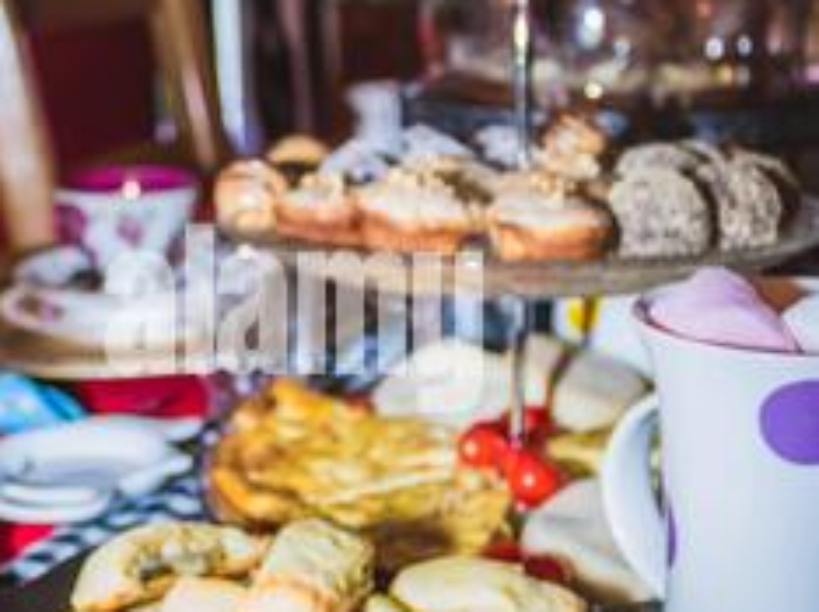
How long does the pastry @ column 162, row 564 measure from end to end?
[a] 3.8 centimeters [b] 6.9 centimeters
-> b
